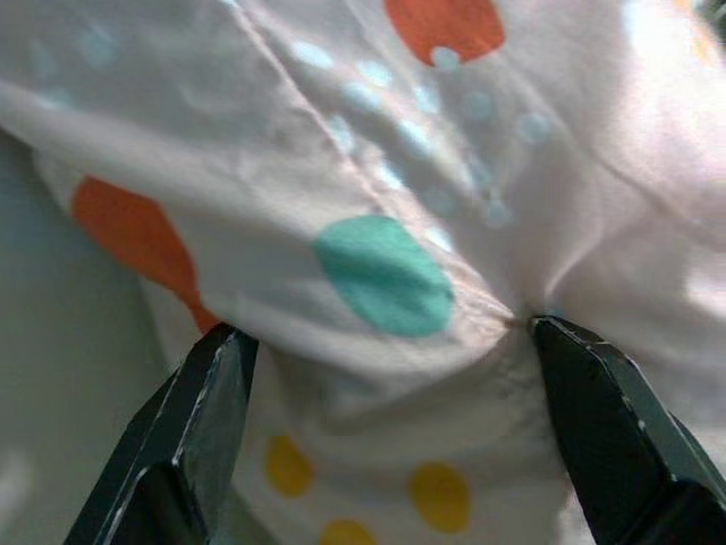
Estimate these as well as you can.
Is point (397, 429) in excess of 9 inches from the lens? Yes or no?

No.

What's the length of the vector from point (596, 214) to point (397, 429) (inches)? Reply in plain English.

In the real scene, point (596, 214) and point (397, 429) are separated by 2.4 inches, point to point.

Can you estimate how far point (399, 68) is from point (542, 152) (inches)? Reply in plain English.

From point (542, 152) to point (399, 68) it is 1.4 inches.

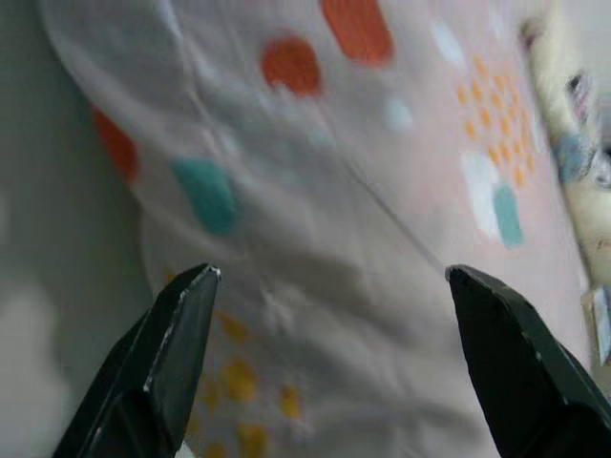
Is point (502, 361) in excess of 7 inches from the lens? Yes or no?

No.

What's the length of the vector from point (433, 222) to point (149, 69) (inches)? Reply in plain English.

In the real scene, point (433, 222) and point (149, 69) are separated by 4.4 inches, point to point.

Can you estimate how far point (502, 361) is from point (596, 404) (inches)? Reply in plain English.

From point (596, 404) to point (502, 361) it is 0.8 inches.

